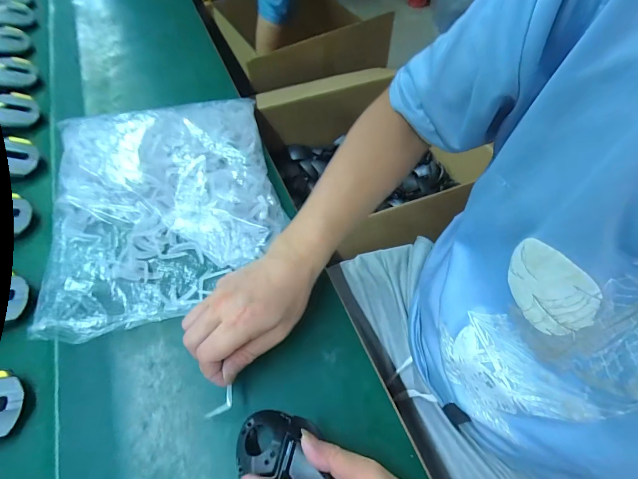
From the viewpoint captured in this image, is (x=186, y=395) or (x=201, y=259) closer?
(x=186, y=395)

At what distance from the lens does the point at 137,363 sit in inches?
14.04

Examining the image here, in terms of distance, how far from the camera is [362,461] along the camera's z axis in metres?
0.280

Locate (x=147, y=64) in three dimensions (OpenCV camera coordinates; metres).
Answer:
(-0.335, -0.341, 0.667)

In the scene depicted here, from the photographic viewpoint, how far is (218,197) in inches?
16.63

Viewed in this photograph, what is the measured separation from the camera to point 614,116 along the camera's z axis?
19.8 centimetres

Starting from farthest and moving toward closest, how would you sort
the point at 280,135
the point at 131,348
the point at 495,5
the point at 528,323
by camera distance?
the point at 280,135 → the point at 131,348 → the point at 528,323 → the point at 495,5

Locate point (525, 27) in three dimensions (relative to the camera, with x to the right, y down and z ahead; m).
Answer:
(0.137, -0.141, 0.227)

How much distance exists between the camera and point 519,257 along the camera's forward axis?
267mm

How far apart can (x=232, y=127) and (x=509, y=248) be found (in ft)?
1.363

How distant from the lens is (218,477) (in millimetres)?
301

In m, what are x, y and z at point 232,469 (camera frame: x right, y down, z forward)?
(-0.077, 0.205, 0.304)

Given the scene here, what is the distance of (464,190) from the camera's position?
2.014 ft

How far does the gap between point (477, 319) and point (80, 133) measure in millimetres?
587

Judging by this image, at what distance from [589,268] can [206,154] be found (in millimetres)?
442

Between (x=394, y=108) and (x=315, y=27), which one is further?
(x=315, y=27)

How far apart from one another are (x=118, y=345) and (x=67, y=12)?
2.924 feet

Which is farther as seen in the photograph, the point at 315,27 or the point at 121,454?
the point at 315,27

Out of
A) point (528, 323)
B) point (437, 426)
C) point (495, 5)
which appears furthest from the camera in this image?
point (437, 426)

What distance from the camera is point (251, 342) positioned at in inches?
12.26

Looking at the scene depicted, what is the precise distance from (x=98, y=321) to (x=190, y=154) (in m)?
0.244

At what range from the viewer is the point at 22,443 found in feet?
1.061

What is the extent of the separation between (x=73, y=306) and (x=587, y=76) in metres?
0.475
